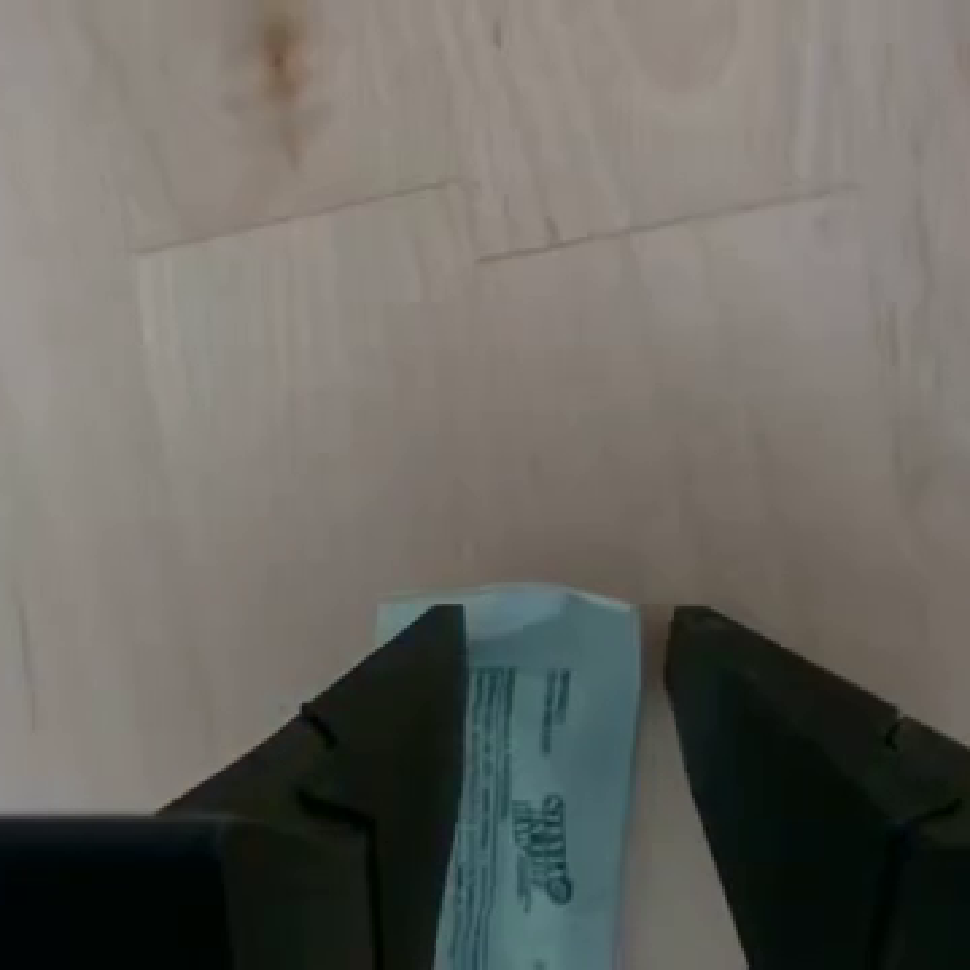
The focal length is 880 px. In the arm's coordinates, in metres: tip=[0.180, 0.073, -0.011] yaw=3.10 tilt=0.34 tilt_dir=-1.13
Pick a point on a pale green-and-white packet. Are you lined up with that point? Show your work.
Pale green-and-white packet: pixel (529, 782)
Where the gripper would land: (567, 641)
Offset right in the picture ≈ -0.005 m
Offset up in the picture ≈ -0.018 m
Picture right, in the arm's axes = (cos(yaw), sin(yaw)) = (cos(3.10), sin(3.10)) = (-0.999, 0.042)
Picture up, in the arm's axes = (-sin(yaw), cos(yaw)) = (-0.042, -0.999)
Move = offset right × picture right + offset up × picture up = -0.005 × (-0.999, 0.042) + (-0.018) × (-0.042, -0.999) = (0.006, 0.018) m
New position = tip + move = (0.180, 0.073) + (0.006, 0.018) = (0.186, 0.091) m
Distance to move = √(0.006² + 0.018²) = 0.019 m
Lined up (within 0.02 m)? 0.019 < 0.02, so yes
